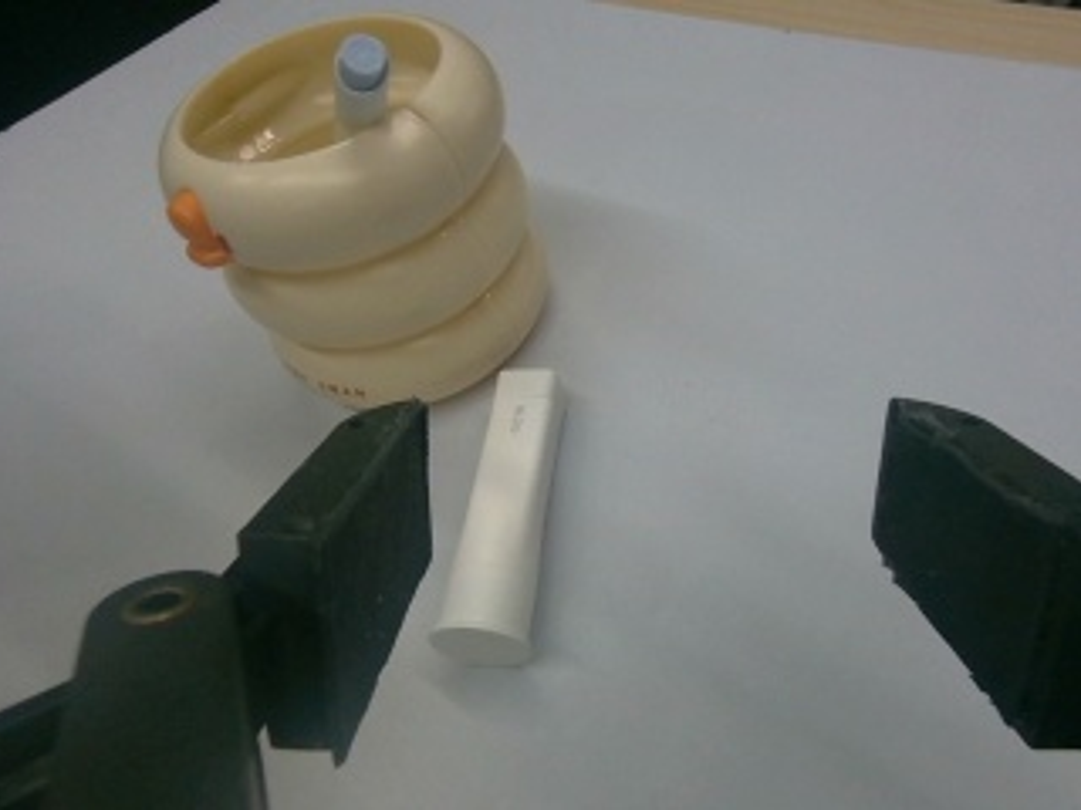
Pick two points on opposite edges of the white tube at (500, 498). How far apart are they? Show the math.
Real size ~ 9.0 cm
Opposite edges: (479, 662), (517, 367)
Size in pixels = sqrt((517 - 479)**2 + (662 - 367)**2) = 297 px
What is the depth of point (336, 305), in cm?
21.1
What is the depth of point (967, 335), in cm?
23.8
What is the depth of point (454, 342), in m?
0.234
